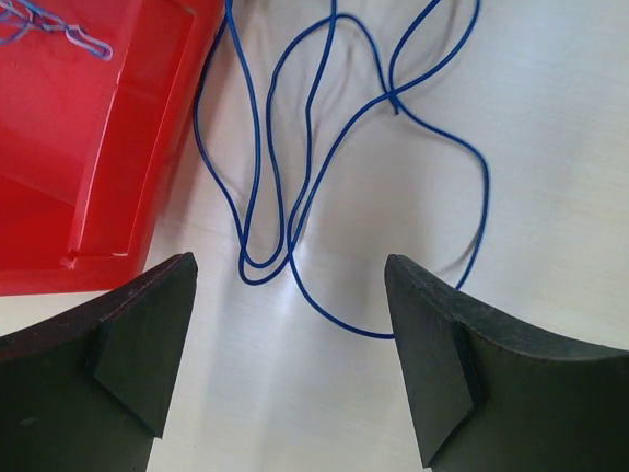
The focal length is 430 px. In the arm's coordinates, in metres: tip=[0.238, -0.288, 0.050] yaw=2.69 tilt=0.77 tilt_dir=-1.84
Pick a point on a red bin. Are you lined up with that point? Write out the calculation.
Red bin: pixel (66, 135)
Spot straight below the gripper: (305, 243)
Gap right in the picture: about -0.105 m
Gap up in the picture: about 0.046 m
Picture right, in the arm's axes = (cos(yaw), sin(yaw)) = (cos(2.69), sin(2.69)) = (-0.900, 0.436)
Picture up, in the arm's axes = (-sin(yaw), cos(yaw)) = (-0.436, -0.900)
Move = gap right * picture right + gap up * picture up = -0.105 * (-0.900, 0.436) + 0.046 * (-0.436, -0.900) = (0.074, -0.087) m
Goal = tip + move = (0.238, -0.288) + (0.074, -0.087) = (0.312, -0.375) m
Length of the move = sqrt(0.074^2 + (-0.087)^2) = 0.114 m
Lined up (within 0.02 m)? 0.114 >= 0.02, so no
